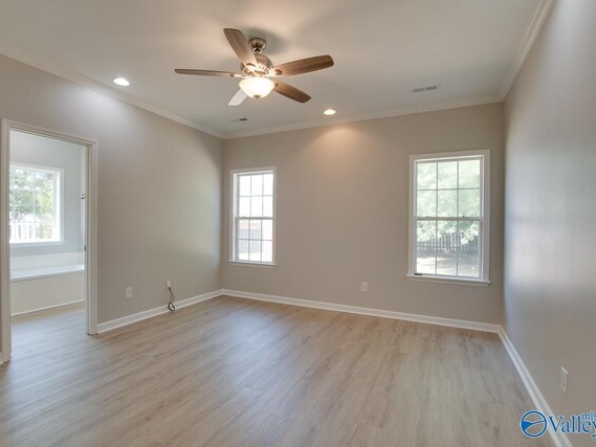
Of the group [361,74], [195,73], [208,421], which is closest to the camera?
[208,421]

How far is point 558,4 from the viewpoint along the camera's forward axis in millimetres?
2021

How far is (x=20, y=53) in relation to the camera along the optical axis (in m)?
2.72

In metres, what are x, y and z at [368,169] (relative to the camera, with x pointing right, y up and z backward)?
(0.98, 0.76, -4.39)

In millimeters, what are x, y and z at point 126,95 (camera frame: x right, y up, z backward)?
(-2086, 1549, -3694)

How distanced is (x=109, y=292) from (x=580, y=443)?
4.16m

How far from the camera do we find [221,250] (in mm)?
5446

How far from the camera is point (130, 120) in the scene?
3803 mm

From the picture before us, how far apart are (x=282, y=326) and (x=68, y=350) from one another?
226cm

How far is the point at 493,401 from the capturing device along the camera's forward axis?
2325 mm

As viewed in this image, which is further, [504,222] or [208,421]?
[504,222]

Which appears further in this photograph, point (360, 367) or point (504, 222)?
point (504, 222)

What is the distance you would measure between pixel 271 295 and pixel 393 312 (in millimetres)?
1901

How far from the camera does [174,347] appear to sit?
3.15m

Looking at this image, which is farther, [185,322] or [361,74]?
[185,322]

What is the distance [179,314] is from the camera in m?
4.24

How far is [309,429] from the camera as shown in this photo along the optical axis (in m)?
1.96

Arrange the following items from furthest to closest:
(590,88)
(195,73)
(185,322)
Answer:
1. (185,322)
2. (195,73)
3. (590,88)

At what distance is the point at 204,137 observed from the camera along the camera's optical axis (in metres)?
5.04

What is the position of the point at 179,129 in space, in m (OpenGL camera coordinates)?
(-1.76, 1.39, -4.54)

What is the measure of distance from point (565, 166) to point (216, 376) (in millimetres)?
2861

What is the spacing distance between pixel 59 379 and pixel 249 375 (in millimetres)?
1541

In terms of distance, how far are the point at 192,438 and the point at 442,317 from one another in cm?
328
